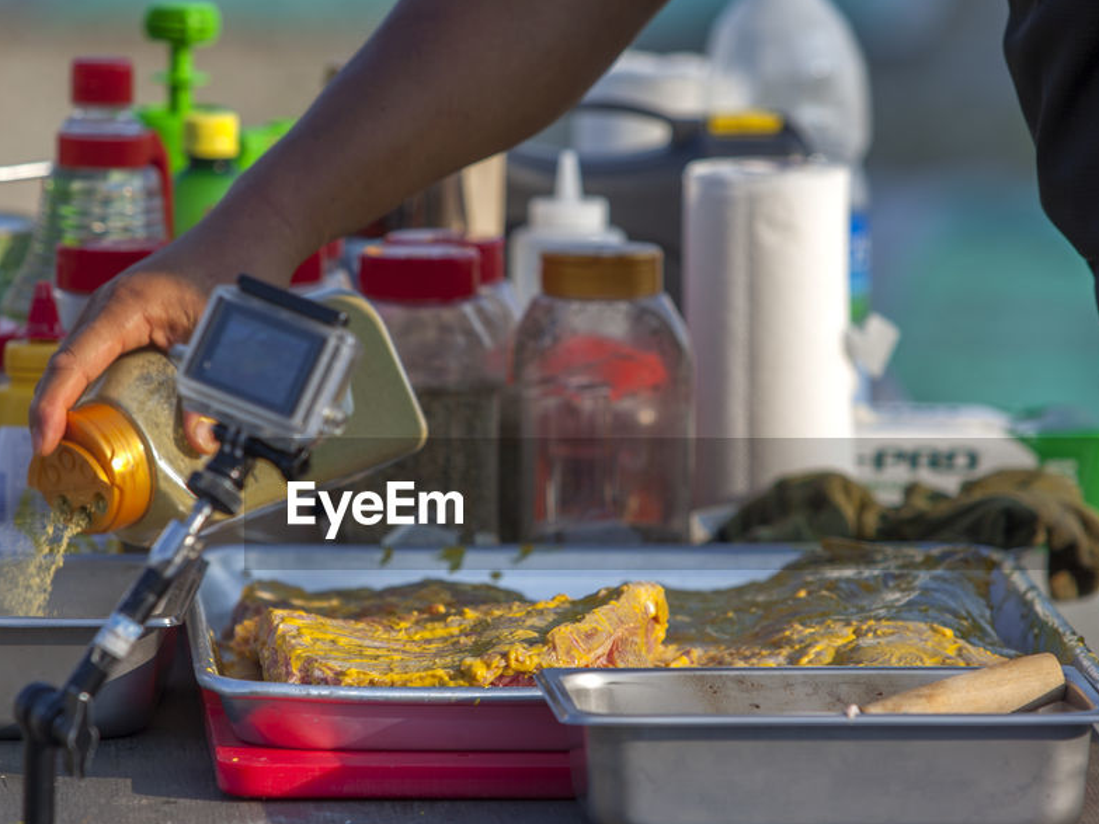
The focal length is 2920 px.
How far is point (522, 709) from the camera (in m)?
1.591
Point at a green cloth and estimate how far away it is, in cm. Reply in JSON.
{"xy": [942, 517], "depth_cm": 213.3}
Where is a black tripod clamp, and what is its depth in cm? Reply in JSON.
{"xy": [72, 715], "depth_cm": 141.4}
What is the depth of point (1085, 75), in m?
1.753
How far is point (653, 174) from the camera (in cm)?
267.7
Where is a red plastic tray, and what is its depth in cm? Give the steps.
Location: (378, 771)
Opposite edges: (216, 760), (569, 781)
Apparent size = sqrt((569 - 216)^2 + (781 - 760)^2) = 354 px
True size ≈ 19.1 cm
Depth = focal length * true size / apparent size = 2920 * 19.1 / 354 = 157.5 cm
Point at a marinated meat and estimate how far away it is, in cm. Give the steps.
Location: (621, 625)
Opposite edges: (216, 646), (987, 609)
Apparent size = sqrt((987 - 216)^2 + (646 - 609)^2) = 772 px
True size ≈ 46.0 cm
Depth = focal length * true size / apparent size = 2920 * 46.0 / 772 = 174.0 cm
